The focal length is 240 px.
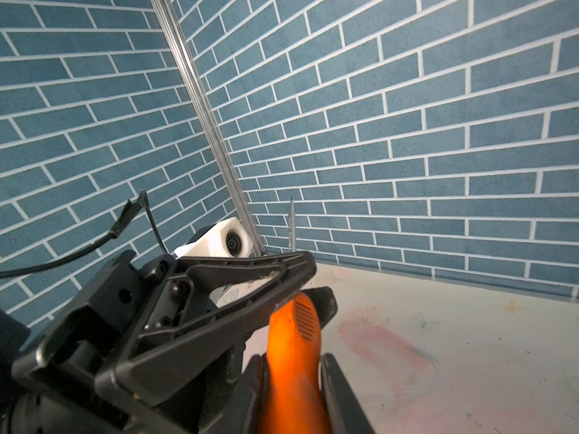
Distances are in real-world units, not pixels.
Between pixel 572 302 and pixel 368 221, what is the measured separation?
0.37m

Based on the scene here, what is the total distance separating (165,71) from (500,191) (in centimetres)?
79.8

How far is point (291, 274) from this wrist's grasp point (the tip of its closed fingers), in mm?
35

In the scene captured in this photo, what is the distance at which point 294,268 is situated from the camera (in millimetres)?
114

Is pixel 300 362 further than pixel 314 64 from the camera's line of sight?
No

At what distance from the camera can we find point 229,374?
11.6cm

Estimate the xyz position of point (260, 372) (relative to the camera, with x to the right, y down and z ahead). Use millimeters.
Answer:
(-10, 50, 82)

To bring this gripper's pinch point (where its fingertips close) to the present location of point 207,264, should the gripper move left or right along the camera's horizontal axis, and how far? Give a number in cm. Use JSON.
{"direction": "left", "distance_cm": 4.4}

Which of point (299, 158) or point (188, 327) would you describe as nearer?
point (188, 327)

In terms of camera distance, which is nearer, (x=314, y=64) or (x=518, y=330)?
(x=518, y=330)

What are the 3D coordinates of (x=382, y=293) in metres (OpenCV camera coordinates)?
(0.209, 0.162, 0.547)

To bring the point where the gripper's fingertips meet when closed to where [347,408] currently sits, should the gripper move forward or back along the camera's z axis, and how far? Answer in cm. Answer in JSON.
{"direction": "back", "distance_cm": 2.7}

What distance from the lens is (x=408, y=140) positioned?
0.47m

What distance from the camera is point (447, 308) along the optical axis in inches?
18.31

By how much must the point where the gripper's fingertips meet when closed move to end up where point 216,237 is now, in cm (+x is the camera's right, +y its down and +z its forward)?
(-5.5, -3.9, 9.9)

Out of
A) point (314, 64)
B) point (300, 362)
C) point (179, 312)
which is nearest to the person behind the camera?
point (300, 362)

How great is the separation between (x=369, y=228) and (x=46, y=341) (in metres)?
0.60

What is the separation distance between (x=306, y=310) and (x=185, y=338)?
0.160 feet

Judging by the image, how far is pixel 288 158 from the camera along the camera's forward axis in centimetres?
65.8

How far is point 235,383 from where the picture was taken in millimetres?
113

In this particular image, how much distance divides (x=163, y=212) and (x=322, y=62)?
514 mm

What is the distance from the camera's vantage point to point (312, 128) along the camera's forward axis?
22.59 inches

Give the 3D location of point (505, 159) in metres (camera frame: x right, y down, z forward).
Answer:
(0.348, -0.086, 0.399)

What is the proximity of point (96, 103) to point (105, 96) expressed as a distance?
27 mm

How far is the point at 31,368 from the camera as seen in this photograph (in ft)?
0.26

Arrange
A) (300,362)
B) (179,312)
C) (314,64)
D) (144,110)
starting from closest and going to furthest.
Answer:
1. (300,362)
2. (179,312)
3. (314,64)
4. (144,110)

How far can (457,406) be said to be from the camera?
330mm
